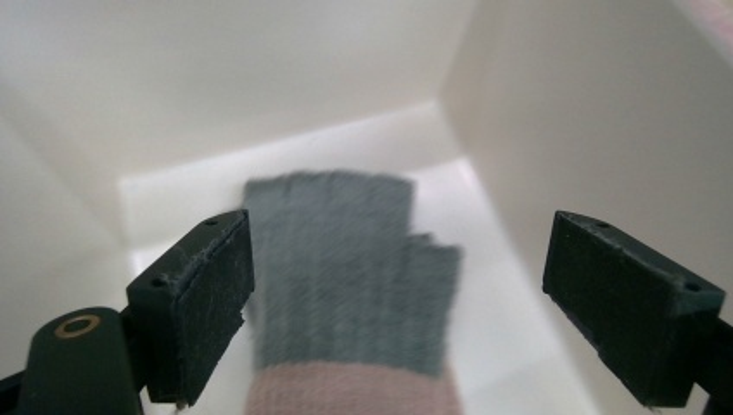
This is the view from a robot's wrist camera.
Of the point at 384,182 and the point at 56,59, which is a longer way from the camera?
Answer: The point at 384,182.
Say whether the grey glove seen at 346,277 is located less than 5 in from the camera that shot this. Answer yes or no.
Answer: No.
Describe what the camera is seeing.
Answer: The camera looks down into a white container with a grey and pink knitted item lying in it, which looks like a fingerless glove. Two black gripper fingers come in from the left and right sides. The view is slightly blurry.
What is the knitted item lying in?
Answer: A white box or bin
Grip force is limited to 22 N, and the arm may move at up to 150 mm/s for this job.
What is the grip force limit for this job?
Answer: 22 N
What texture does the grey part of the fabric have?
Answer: It has a ribbed, knitted texture.
